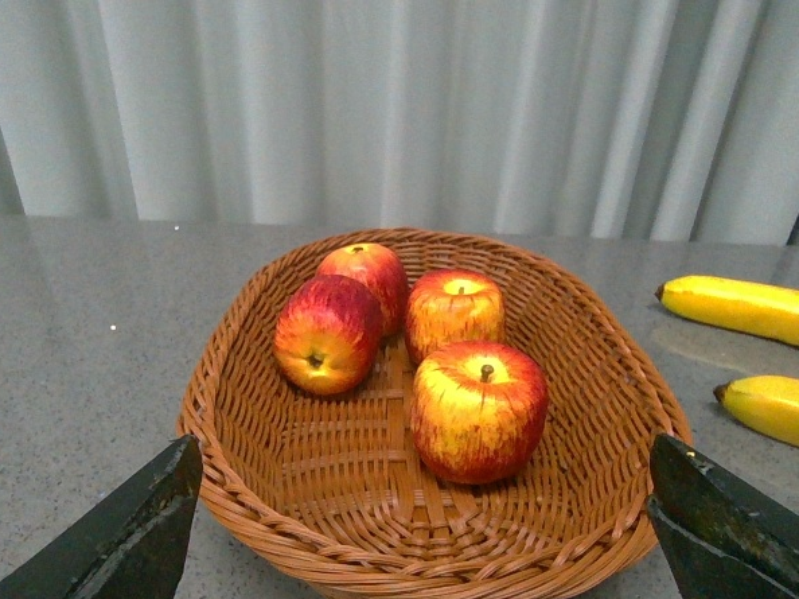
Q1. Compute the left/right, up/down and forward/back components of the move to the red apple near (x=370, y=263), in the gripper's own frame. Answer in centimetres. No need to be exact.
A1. left by 1 cm, down by 8 cm and forward by 27 cm

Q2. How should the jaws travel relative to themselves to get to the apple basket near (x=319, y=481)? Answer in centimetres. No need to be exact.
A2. left by 3 cm, down by 14 cm and forward by 13 cm

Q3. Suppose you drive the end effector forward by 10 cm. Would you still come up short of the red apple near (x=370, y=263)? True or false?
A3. true

